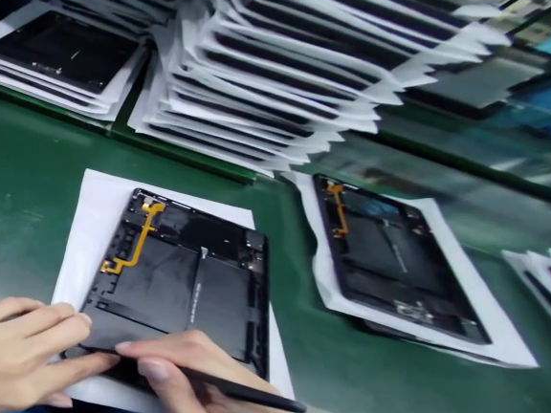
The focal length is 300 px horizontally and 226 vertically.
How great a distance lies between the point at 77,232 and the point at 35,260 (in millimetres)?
57

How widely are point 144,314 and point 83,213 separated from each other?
0.425ft

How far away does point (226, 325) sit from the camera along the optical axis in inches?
11.51

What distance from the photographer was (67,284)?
0.21m

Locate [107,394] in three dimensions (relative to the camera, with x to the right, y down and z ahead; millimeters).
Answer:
(-75, 160, 178)

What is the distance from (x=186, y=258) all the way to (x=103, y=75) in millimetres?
316

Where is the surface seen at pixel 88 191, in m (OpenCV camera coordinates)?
(-0.142, -0.031, 0.295)

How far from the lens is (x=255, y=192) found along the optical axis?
19.64 inches

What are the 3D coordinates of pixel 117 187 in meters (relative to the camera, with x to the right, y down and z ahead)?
(-0.122, -0.035, 0.322)

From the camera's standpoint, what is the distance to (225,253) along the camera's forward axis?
0.35 meters

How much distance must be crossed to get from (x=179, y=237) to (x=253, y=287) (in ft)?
0.29

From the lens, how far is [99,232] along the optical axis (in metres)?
0.26

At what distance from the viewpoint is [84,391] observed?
0.17 meters

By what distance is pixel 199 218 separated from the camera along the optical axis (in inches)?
14.44

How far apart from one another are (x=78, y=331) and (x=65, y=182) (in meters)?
0.21

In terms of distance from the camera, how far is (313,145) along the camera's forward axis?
19.08 inches

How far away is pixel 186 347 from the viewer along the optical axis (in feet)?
0.57
